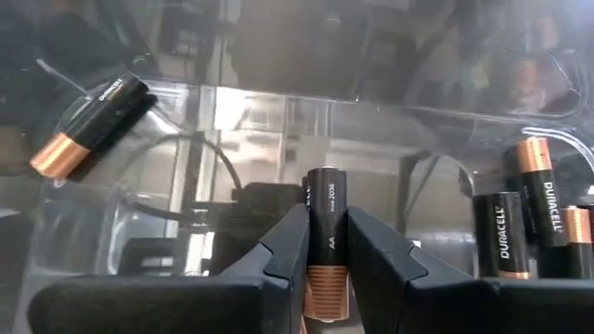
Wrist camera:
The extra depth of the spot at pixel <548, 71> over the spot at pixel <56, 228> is 3.6 centimetres.
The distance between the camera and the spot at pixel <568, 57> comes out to 13.6 centimetres.
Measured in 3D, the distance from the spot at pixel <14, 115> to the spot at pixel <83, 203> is 3.9 centimetres.
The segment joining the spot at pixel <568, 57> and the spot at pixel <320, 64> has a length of 11.7 centimetres.
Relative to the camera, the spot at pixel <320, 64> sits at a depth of 12.0 centimetres.
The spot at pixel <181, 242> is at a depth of 10.3 centimetres.
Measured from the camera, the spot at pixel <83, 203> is 10.1 centimetres away.
